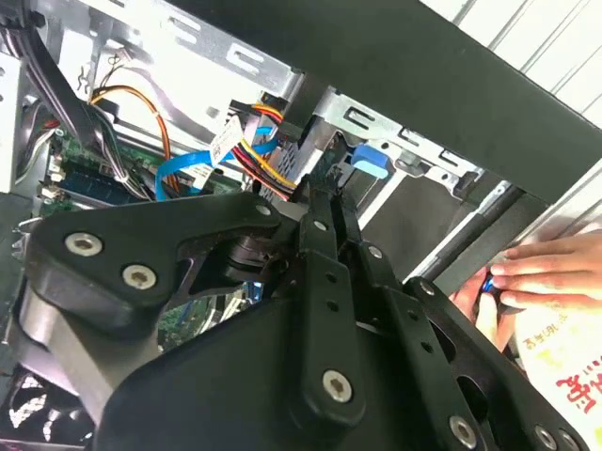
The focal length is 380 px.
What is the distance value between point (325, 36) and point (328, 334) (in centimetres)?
9.5

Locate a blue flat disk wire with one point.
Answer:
[186, 161]

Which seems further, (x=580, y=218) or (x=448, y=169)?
(x=580, y=218)

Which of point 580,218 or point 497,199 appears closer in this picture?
point 497,199

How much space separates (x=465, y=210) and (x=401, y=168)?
4.2 centimetres

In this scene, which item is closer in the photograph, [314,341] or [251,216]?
[314,341]

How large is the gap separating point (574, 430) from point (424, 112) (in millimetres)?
106

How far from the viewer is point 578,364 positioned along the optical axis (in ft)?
1.830

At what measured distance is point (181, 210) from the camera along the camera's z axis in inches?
3.60

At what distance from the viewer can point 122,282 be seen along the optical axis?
0.066m

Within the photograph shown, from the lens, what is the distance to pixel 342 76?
128mm

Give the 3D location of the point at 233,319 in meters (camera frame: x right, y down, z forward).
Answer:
(-0.013, 0.020, 0.076)

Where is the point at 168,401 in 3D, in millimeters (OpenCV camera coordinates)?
(-20, 27, 56)

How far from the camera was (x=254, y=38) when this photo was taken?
0.119 metres

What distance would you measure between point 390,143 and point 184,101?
0.660 feet

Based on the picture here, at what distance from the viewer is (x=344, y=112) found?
0.140 m

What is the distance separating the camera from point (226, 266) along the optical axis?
10.9cm

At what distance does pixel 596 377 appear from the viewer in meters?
0.539
